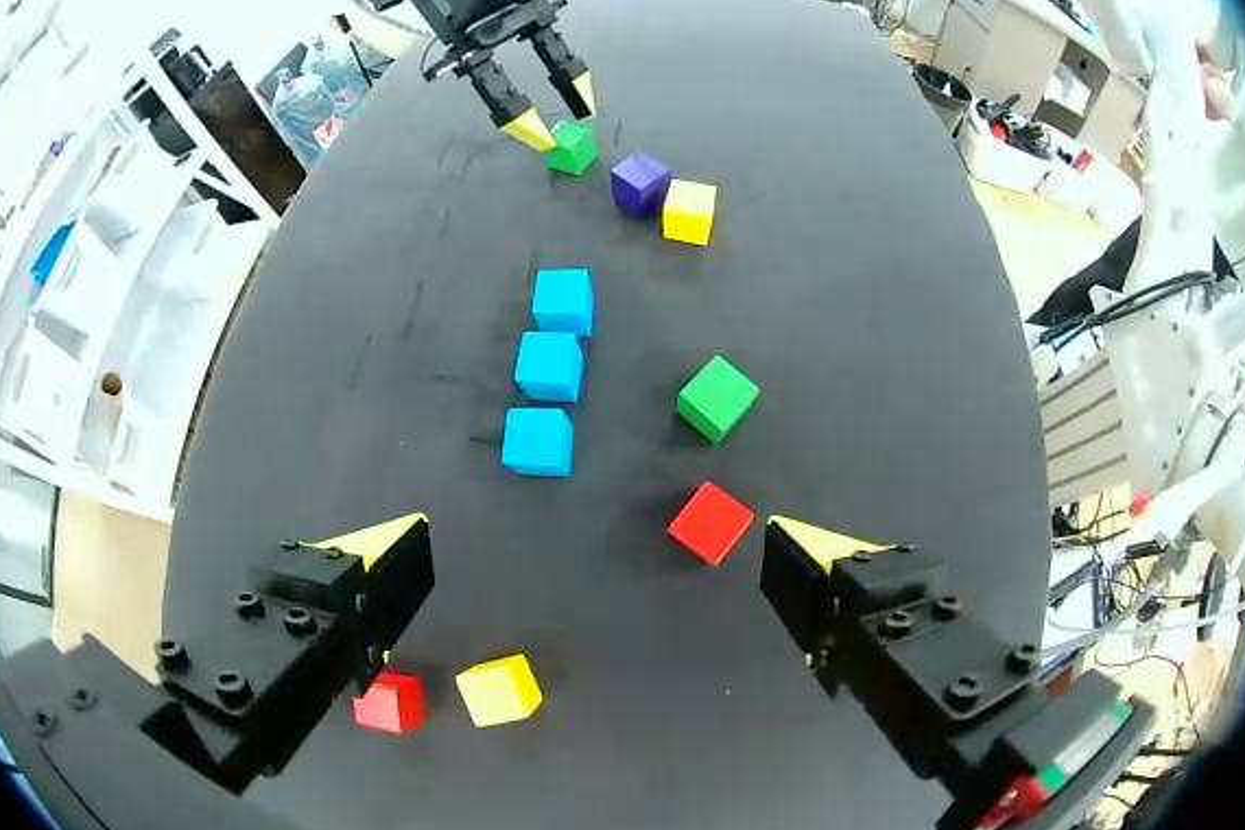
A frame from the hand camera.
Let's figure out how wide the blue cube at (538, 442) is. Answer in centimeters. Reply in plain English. To fit around the blue cube at (538, 442), the fingers should spread 3.5 centimeters.
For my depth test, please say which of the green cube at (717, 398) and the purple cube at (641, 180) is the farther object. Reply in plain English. Given the green cube at (717, 398) and the purple cube at (641, 180), the farther one from the lens is the purple cube.
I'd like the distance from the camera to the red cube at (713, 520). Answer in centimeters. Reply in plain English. Seen from the camera, the red cube at (713, 520) lies at a depth of 20.1 centimeters.
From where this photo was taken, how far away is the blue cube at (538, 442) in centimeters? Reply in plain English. The camera is separated from the blue cube at (538, 442) by 22.7 centimeters.
